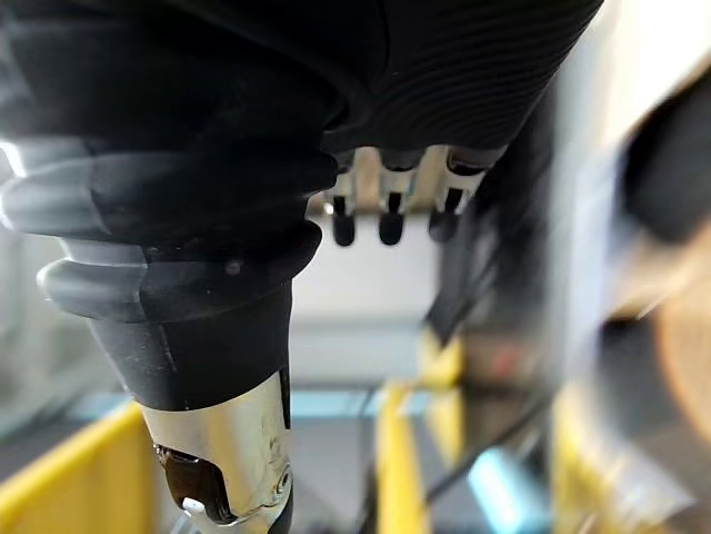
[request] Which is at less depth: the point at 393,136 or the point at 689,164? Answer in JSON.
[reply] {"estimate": "point at 393,136"}
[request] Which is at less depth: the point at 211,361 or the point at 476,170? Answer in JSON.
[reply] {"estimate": "point at 211,361"}
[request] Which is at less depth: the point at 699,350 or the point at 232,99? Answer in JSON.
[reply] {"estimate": "point at 232,99"}
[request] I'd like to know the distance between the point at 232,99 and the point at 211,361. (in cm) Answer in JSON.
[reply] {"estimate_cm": 5.1}
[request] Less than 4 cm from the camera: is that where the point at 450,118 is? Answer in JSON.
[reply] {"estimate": false}
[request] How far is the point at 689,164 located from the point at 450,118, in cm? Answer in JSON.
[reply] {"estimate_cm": 23.8}
